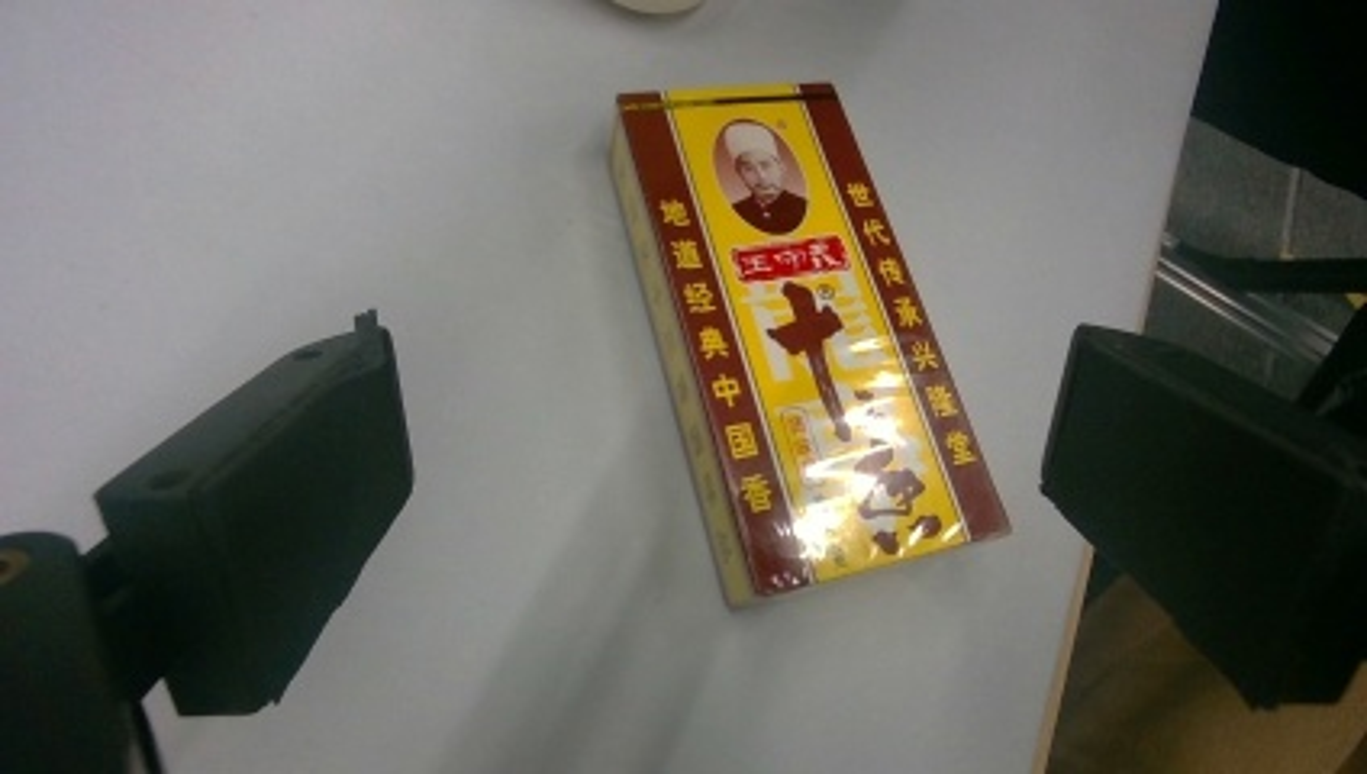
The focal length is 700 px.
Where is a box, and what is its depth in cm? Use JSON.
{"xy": [843, 482], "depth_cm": 14.1}
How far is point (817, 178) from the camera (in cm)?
17.0
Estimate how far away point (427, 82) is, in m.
0.185
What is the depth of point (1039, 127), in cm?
22.9
